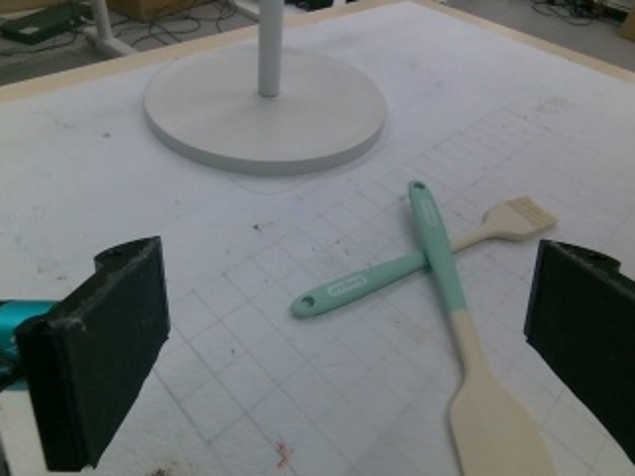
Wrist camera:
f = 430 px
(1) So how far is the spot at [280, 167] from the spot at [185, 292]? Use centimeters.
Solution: about 12.0 cm
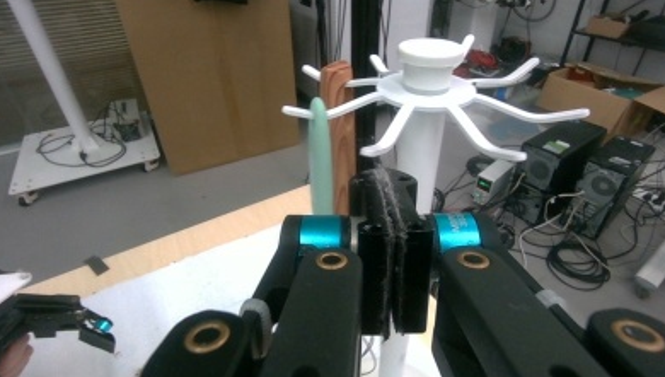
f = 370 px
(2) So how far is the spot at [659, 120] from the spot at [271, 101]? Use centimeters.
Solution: about 221.1 cm
